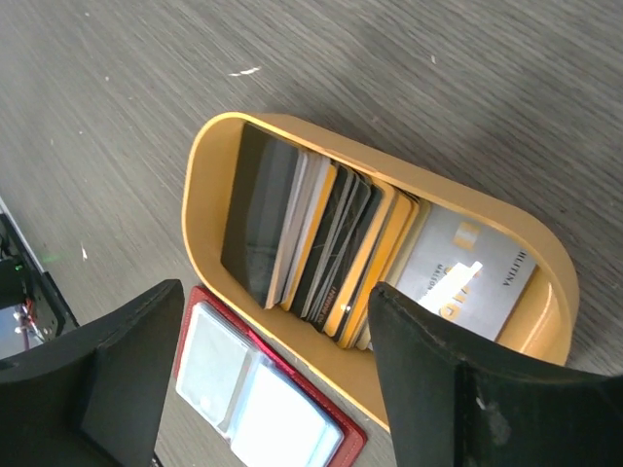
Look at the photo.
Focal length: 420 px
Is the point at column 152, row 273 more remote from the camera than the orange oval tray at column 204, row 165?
Yes.
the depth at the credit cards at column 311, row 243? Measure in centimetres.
Depth: 20.6 centimetres.
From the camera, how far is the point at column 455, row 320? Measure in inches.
Close to 7.3 inches.
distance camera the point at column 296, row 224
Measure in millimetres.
Around 200 millimetres.
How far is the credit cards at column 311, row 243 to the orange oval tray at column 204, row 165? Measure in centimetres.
I'd say 7.4 centimetres.
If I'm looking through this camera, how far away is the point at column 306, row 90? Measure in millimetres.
Its depth is about 223 millimetres.
